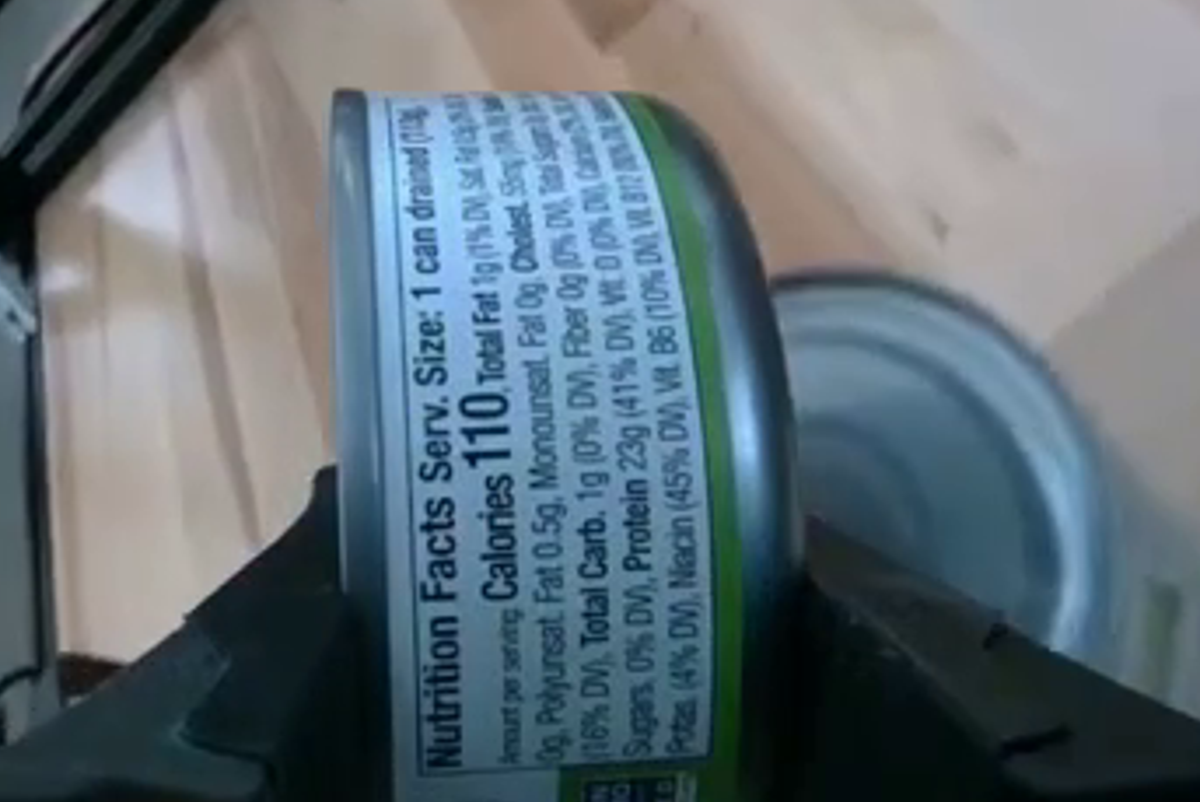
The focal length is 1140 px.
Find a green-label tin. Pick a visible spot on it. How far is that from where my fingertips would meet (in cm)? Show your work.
Where the fingertips would meet: at (559, 529), depth ≈ 10.9 cm
Green-label tin: at (544, 523), depth ≈ 8.0 cm
Forward = object depth − fingertip depth = 8.0 − 10.9 = -2.9 cm
Right of the fingertips ≈ -0.4 cm
Down from the fingertips ≈ -0.5 cm
Distance = √(forward² + right² + down²) = √((-2.9)² + (-0.4)² + (-0.5)²) = 3.0 cm
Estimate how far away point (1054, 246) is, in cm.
28.6
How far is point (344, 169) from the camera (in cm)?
9.3
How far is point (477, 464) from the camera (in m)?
0.080
